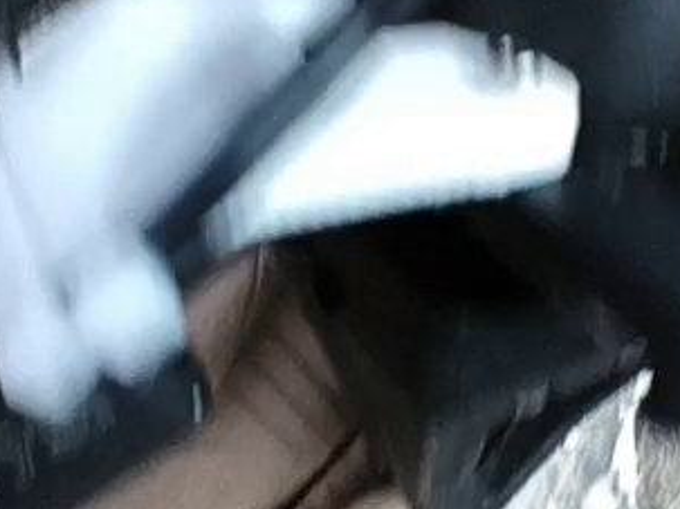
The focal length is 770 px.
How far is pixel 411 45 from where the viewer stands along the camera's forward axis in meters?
0.07

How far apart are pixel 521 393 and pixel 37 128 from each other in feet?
0.21

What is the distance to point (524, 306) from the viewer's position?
3.47 inches

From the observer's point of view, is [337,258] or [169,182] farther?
[337,258]

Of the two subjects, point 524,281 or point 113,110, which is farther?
point 524,281

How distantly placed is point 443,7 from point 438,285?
0.109 feet

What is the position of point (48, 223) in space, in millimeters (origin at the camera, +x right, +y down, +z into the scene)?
(-21, -2, 54)

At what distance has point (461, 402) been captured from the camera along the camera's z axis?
0.09 m

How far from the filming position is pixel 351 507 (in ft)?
0.50

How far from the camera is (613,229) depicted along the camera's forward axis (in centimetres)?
6.4

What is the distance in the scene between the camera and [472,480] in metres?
0.12

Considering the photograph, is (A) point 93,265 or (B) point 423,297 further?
(B) point 423,297

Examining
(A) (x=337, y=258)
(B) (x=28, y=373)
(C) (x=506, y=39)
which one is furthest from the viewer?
(A) (x=337, y=258)

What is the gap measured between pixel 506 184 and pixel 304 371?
0.322ft

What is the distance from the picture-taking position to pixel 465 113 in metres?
0.06

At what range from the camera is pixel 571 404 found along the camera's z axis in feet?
0.43

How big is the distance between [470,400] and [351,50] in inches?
1.71

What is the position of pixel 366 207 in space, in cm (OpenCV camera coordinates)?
(0.2, -0.4, 6.0)

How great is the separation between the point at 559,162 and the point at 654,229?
1.1cm

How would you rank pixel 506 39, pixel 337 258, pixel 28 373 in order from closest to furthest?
pixel 28 373
pixel 506 39
pixel 337 258

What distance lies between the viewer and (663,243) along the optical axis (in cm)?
6.2

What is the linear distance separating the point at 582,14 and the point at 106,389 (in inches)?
2.26

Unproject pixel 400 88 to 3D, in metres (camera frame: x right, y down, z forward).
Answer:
(0.005, -0.014, 0.064)
